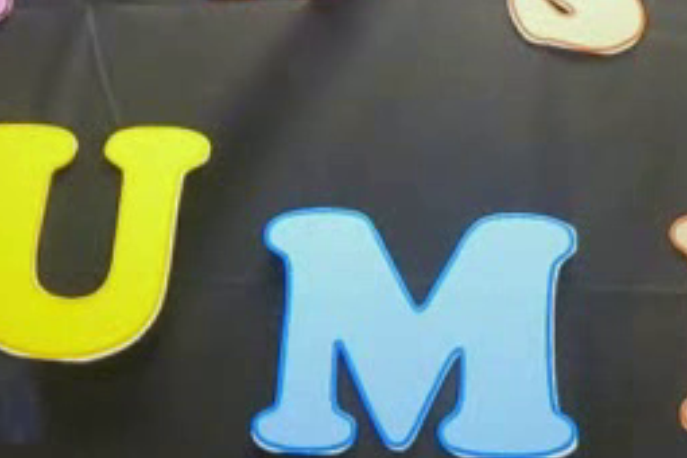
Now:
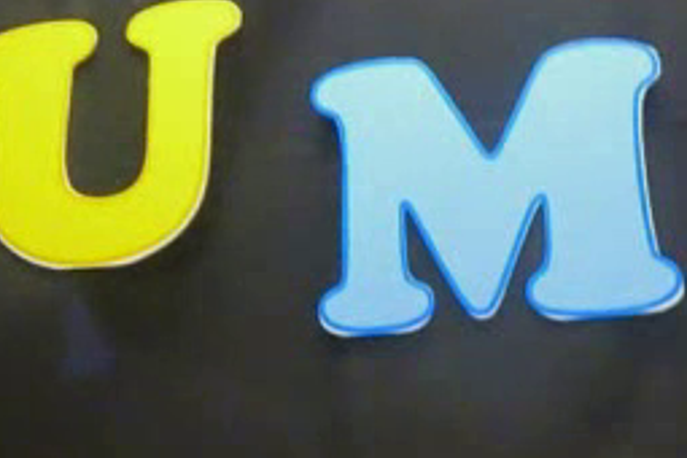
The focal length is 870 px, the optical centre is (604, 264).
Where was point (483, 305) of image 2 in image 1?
[399, 439]
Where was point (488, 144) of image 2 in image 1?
[418, 298]
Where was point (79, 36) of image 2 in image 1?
[60, 143]
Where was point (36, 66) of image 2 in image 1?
[17, 164]
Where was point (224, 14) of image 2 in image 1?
[195, 146]
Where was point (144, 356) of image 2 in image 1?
[90, 445]
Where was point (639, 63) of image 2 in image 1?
[559, 239]
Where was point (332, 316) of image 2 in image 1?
[264, 433]
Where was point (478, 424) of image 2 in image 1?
out of view
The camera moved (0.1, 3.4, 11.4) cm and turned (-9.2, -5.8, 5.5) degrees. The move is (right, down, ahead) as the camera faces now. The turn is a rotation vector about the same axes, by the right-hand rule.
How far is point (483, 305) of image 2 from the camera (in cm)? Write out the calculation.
Same point in image 1: (399, 439)
Lens distortion: too large to triangulate
Estimated depth ≈ 83.5 cm
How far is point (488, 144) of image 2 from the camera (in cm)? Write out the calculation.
Same point in image 1: (418, 298)
Lens distortion: too large to triangulate
Estimated depth ≈ 86.0 cm
